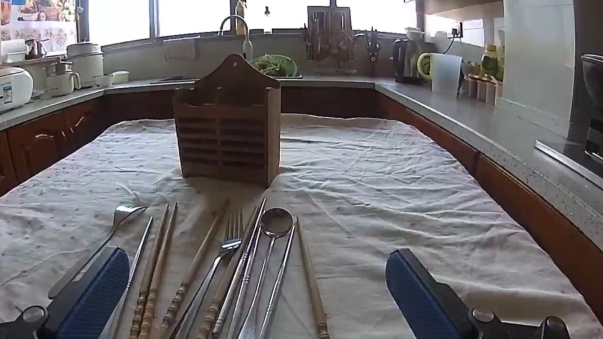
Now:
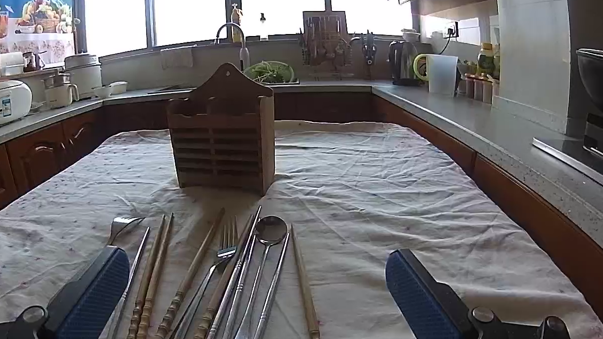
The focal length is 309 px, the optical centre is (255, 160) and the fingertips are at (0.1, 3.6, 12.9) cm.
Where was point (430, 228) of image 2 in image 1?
[435, 225]
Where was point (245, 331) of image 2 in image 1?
[252, 324]
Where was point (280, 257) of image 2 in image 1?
[286, 249]
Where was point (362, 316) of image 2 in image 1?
[369, 310]
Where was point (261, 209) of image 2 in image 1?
[266, 201]
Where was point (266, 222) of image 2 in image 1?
[272, 214]
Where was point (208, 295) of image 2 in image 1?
[214, 286]
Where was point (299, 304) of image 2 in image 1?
[306, 297]
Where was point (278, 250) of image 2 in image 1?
[283, 242]
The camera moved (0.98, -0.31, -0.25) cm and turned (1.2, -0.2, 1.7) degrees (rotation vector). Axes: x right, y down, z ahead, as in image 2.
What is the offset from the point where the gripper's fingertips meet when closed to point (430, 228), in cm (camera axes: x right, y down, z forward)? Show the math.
Same point in image 1: (435, 225)
Lens distortion: too large to triangulate
Depth ~ 30.6 cm
Right of the camera ~ 20.0 cm
Down from the camera ~ 7.8 cm
Offset = (right, down, depth) - fingertips = (20.0, 7.8, 30.6) - (0.1, 3.6, 12.9) = (19.9, 4.2, 17.7) cm
Would the fingertips close on that exact spot? no
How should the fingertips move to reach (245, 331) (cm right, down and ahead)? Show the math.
Same point in image 1: (252, 324)
Lens distortion: too large to triangulate
Depth ~ 20.6 cm
Right of the camera ~ -0.8 cm
Down from the camera ~ 12.9 cm
Offset = (right, down, depth) - fingertips = (-0.8, 12.9, 20.6) - (0.1, 3.6, 12.9) = (-0.9, 9.3, 7.7) cm
Would the fingertips close on that exact spot? no
